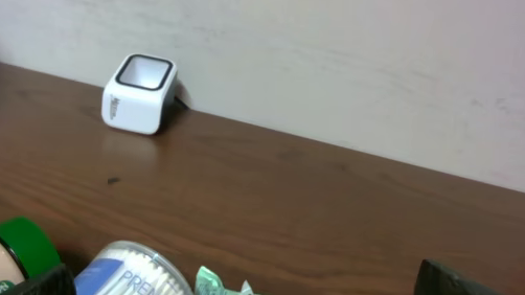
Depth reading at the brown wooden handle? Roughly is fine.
I can't tell, because I don't see any brown wooden handle.
